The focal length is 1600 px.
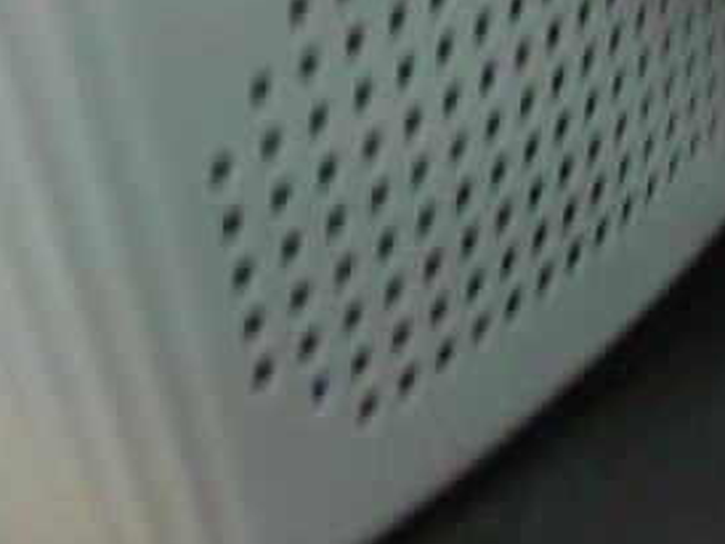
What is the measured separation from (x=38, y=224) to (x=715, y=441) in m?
0.158

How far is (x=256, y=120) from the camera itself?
260mm

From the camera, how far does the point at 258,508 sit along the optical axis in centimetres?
29.6

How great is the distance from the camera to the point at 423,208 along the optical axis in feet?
0.975

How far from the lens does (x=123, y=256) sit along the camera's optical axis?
25.8cm

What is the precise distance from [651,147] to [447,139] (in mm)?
73

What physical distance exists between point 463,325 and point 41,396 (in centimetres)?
8.6

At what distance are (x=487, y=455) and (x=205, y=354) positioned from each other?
0.095m

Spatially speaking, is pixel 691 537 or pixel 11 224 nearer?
pixel 11 224

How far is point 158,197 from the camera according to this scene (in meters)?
0.255

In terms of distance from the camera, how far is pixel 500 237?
0.317 m

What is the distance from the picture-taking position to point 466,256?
0.311 m

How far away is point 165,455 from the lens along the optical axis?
0.281m

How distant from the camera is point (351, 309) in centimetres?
29.7

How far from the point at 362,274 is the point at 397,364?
0.024 meters

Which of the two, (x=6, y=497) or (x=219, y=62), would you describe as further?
(x=6, y=497)

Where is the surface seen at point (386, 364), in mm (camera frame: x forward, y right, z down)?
(304, 5, 17)

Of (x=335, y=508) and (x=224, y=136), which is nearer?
(x=224, y=136)

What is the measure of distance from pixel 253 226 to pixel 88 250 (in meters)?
0.028

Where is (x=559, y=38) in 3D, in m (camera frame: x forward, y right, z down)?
(0.309, 0.038, -0.045)

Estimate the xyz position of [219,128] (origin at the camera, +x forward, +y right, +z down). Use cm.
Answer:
(25.6, -2.3, -2.3)

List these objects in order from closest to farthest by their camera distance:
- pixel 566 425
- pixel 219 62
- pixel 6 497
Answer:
pixel 219 62, pixel 6 497, pixel 566 425

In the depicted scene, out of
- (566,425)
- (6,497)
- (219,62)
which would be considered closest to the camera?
(219,62)
